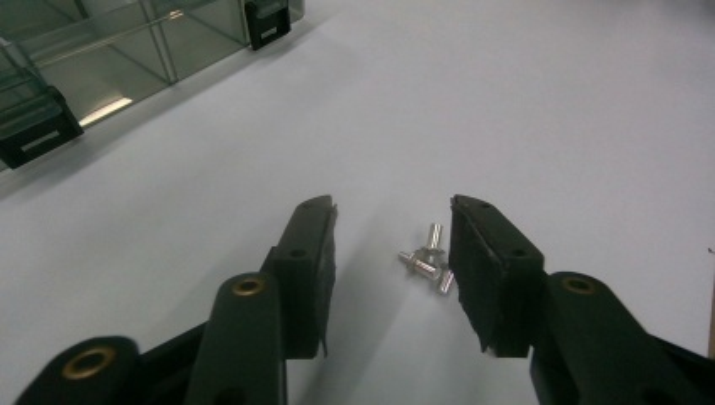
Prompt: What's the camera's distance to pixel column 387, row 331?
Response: ~4.7 inches

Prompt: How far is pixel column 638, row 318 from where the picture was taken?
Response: ~5.3 inches

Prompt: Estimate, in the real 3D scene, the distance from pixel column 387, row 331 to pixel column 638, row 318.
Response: ~3.7 inches

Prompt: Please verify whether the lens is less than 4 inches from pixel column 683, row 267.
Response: Nope

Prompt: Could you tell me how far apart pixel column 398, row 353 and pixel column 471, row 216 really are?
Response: ~2.2 inches

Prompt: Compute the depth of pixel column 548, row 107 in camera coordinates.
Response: ~8.0 inches

